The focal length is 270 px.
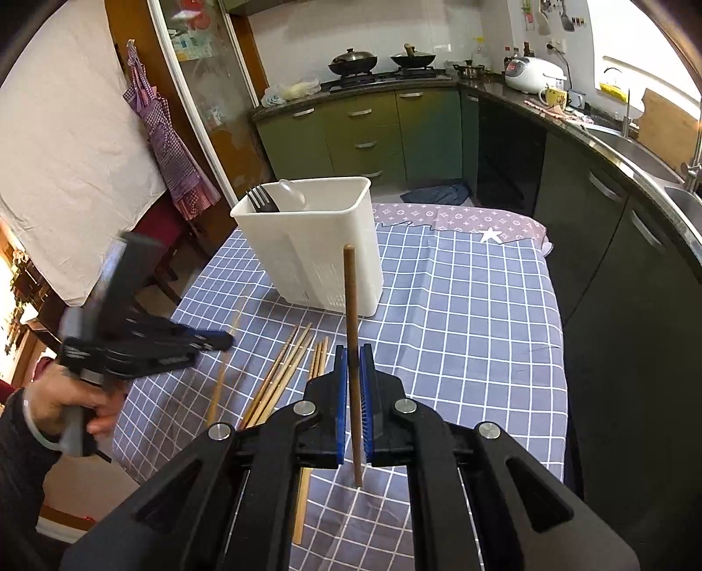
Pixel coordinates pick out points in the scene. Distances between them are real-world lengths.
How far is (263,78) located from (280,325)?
2.050 meters

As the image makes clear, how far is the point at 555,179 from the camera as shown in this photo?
2.090 feet

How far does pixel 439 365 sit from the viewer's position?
0.884 feet

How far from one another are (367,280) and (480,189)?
1.470 m

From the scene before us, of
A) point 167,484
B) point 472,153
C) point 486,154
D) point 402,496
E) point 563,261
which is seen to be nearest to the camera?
point 167,484

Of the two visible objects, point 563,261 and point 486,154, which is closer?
point 563,261

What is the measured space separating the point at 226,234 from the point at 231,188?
0.339m

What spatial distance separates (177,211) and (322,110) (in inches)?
40.50

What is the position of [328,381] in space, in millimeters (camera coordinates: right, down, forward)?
(-8, 34, 97)

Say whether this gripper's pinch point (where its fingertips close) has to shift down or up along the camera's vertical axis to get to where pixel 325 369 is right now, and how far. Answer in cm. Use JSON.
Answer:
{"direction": "down", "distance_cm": 5.3}

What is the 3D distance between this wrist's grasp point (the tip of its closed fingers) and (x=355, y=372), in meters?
0.007

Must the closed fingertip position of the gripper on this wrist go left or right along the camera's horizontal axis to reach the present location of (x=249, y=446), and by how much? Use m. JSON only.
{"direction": "left", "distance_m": 0.031}

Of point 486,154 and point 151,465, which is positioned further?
point 486,154

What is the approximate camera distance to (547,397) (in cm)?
21.1

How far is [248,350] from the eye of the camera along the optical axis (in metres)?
0.333

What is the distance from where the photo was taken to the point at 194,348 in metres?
0.177

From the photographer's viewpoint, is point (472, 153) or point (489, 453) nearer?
point (489, 453)

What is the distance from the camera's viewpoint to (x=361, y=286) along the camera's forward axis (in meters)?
0.283

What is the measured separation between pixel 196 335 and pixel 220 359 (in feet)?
0.433

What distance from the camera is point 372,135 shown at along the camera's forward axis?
146.6cm

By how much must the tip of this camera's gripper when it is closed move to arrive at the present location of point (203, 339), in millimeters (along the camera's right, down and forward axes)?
(-131, 8, 84)

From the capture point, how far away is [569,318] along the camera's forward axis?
0.688 metres

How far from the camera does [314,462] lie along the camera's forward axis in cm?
6.5

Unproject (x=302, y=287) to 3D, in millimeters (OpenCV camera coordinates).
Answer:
(-56, -3, 321)

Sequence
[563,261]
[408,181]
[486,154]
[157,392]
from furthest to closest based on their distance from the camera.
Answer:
[408,181] > [486,154] > [563,261] > [157,392]

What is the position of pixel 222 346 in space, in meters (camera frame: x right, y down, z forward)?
(-0.125, 0.056, 0.242)
